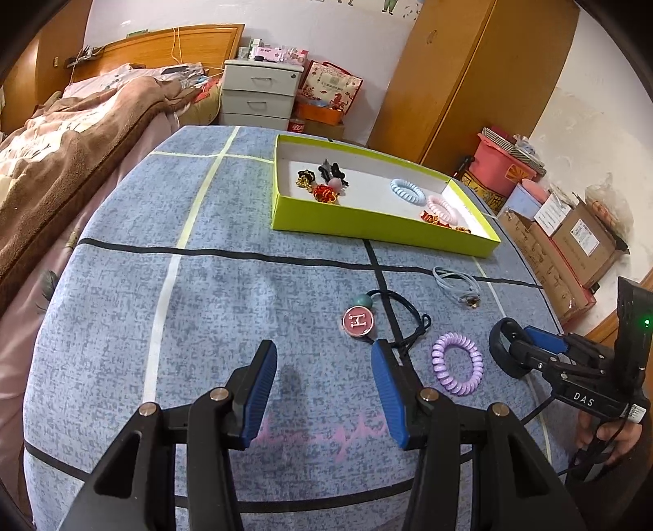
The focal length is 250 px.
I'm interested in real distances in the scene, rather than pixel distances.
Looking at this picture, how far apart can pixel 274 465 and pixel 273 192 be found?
205mm

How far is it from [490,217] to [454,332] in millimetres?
326

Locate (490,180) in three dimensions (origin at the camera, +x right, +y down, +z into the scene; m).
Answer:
(0.749, -0.448, 0.869)

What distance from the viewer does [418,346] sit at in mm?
164

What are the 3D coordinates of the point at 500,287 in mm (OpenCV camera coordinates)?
(216, 8, 249)

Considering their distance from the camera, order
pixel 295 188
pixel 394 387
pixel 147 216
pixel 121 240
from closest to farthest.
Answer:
pixel 394 387 → pixel 121 240 → pixel 147 216 → pixel 295 188

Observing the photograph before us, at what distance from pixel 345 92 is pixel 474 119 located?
82.5 cm

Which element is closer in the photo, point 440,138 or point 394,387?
point 394,387

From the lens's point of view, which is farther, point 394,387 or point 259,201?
point 259,201

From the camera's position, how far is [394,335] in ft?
0.551

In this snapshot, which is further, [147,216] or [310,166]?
[310,166]

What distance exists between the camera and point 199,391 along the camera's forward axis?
0.111 meters

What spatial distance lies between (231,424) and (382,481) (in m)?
0.092

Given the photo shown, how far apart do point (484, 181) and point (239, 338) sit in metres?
1.190

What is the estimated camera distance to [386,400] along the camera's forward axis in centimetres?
8.6

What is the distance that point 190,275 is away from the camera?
15.2 cm

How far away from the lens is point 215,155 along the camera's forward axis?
0.853ft

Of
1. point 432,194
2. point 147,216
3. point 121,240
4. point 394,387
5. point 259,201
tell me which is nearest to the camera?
point 394,387

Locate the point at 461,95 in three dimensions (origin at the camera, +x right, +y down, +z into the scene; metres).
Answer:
(0.589, -0.786, 0.721)

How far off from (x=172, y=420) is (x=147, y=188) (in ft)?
0.743

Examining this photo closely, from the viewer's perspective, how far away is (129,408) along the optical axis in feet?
0.288

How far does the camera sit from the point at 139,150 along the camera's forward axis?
1.405 ft

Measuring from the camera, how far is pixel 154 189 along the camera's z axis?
19.4 cm
